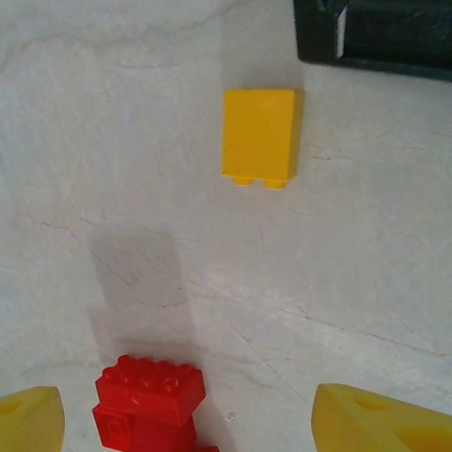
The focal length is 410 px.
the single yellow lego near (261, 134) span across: 0.03 m
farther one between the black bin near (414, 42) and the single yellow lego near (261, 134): The single yellow lego
